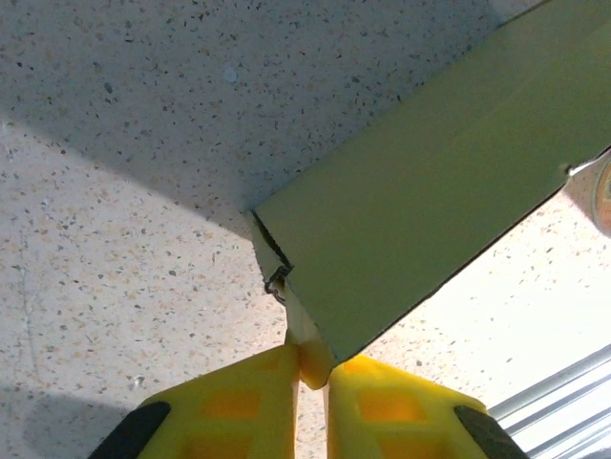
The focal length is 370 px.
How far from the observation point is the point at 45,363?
209 mm

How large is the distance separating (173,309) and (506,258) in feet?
0.74

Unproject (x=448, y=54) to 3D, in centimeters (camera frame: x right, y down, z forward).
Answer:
(8.8, -10.8, 22.8)

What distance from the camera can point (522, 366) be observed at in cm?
27.8

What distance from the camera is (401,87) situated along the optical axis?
0.23m

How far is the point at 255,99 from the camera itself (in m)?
0.21

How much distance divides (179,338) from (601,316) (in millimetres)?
312

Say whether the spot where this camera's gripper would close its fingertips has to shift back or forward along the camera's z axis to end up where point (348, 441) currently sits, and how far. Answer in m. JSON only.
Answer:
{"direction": "back", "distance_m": 0.039}

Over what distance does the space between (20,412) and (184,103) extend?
7.83 inches

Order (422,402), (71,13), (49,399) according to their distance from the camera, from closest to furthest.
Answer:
(422,402) < (71,13) < (49,399)

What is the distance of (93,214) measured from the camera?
20.2cm

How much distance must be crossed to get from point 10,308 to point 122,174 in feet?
0.31

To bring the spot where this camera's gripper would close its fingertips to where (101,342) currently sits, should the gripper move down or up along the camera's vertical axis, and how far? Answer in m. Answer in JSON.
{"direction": "down", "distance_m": 0.032}

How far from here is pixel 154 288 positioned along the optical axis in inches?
8.46

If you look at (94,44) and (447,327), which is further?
(447,327)

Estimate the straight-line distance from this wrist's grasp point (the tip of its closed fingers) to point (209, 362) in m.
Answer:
0.16

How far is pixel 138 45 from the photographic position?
194mm

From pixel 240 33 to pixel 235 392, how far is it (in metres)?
0.19

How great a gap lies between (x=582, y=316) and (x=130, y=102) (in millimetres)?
344

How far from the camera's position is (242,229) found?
0.22 metres

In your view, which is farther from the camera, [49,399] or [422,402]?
[49,399]

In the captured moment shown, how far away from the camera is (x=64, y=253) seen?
0.664 ft

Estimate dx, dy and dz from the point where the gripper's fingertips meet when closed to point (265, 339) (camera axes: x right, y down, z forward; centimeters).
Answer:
(-2.6, 3.5, 14.1)

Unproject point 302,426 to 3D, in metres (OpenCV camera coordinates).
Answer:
(-0.002, 0.133, 0.249)

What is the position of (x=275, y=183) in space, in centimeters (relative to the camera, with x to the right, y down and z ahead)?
(-1.8, -2.7, 21.9)

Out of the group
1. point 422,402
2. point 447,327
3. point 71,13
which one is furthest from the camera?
point 447,327

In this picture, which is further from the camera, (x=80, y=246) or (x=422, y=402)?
(x=80, y=246)
